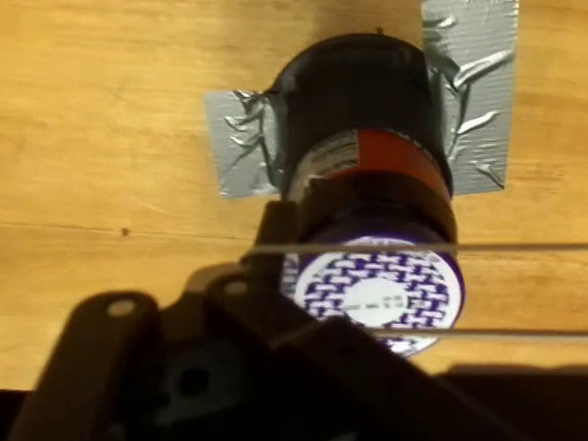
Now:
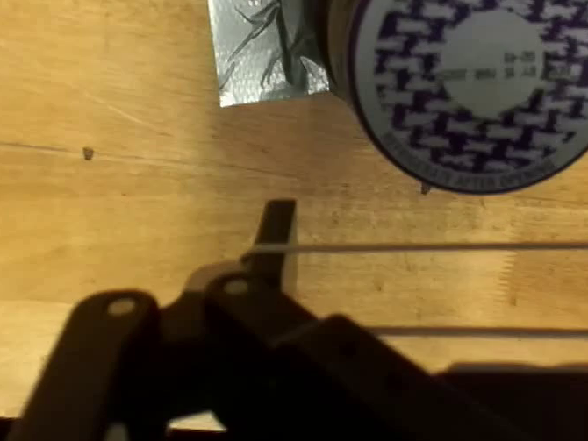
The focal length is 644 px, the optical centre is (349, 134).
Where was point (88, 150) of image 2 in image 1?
[125, 229]
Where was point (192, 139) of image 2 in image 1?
[202, 221]
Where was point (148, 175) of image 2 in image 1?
[171, 244]
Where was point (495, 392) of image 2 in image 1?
on the gripper
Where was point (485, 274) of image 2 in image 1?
hidden
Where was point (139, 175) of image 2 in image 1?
[165, 244]
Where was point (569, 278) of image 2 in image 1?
[490, 304]
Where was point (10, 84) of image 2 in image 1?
[65, 189]
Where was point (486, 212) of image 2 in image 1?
hidden
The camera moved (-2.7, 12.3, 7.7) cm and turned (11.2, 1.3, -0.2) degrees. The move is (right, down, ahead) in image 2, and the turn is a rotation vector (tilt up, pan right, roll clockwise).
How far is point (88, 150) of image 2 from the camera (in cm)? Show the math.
In image 1: (125, 229)
Lens distortion: small
With the camera's turn undone = (125, 229) rotated by (-11.2, -1.3, 0.2) degrees = (96, 364)
Parallax in y = 364 − 150 = 214 px
Pixels from centre = 364 − 134 = 230 px
Depth = (focal length × move down − pixels from centre × move ahead) ÷ parallax = (644 × 12.3 − 230 × 7.7) ÷ 214 = (7921.2 − 1771) ÷ 214 = 6150.2 ÷ 214 = 28.7 cm
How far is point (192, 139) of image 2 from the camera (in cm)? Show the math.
In image 1: (202, 221)
Lens distortion: small
With the camera's turn undone = (202, 221) rotated by (-11.2, -1.3, 0.2) degrees = (179, 355)
Parallax in y = 355 − 139 = 216 px
Pixels from centre = 355 − 134 = 221 px
Depth = (focal length × move down − pixels from centre × move ahead) ÷ parallax = (644 × 12.3 − 221 × 7.7) ÷ 216 = (7921.2 − 1701.7) ÷ 216 = 6219.5 ÷ 216 = 28.8 cm
